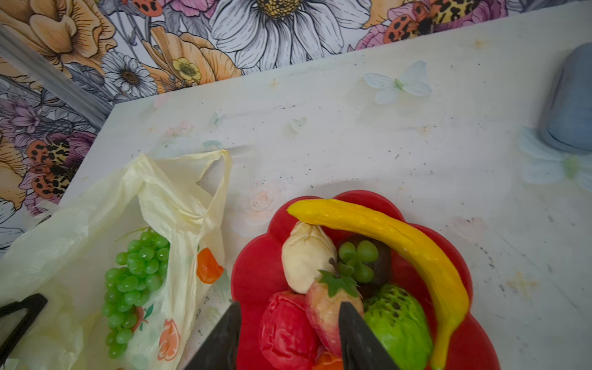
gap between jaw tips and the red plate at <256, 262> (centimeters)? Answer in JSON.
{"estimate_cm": 17.9}

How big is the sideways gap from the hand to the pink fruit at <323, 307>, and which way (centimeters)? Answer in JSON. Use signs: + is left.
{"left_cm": -2.9}

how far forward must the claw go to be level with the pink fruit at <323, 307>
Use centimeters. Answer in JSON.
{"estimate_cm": 5.3}

